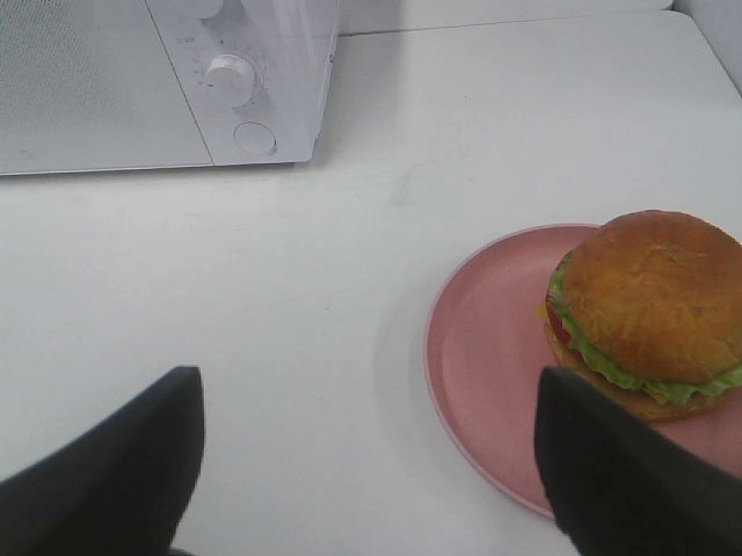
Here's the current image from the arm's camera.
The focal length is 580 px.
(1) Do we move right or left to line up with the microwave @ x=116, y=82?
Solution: Left.
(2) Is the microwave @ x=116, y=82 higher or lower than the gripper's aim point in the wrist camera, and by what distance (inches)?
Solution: Up 1.4 inches.
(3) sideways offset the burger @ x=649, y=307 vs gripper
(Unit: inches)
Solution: Right 5.4 inches.
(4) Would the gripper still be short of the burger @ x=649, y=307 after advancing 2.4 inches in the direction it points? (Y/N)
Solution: Y.
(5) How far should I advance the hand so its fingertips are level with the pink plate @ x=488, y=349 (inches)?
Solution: 9.2 inches.
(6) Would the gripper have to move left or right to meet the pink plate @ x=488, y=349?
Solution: Right.
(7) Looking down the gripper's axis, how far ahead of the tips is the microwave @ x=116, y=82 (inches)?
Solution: 15.7 inches.
